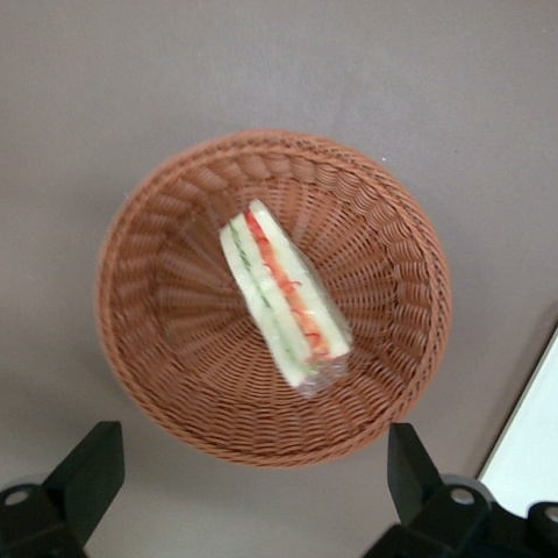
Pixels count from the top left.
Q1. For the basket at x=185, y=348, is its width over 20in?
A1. no

